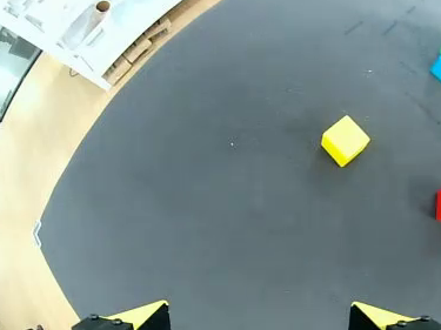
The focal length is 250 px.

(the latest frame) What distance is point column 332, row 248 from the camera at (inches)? 7.8 inches
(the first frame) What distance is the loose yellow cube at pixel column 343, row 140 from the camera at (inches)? 7.5 inches
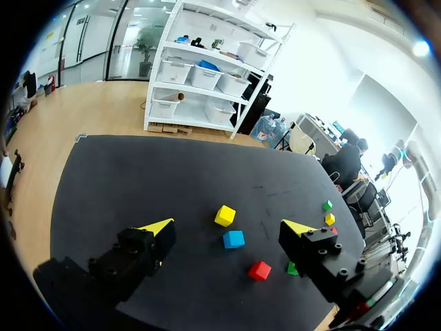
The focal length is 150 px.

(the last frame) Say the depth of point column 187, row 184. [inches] 12.7 inches
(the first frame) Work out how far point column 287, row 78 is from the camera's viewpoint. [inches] 10.0 inches
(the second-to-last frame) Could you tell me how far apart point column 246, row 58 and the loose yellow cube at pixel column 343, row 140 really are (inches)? 6.1 inches
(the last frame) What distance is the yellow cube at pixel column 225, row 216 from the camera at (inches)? 10.9 inches
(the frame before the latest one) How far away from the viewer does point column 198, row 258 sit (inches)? 9.3 inches
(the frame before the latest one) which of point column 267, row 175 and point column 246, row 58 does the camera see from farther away point column 246, row 58
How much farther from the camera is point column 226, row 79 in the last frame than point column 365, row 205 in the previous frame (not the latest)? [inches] 44.2 inches
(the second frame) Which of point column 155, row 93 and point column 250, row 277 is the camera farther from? point column 155, row 93
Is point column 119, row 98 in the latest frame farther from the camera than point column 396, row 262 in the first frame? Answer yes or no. yes
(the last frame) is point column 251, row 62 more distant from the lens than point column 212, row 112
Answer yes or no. no
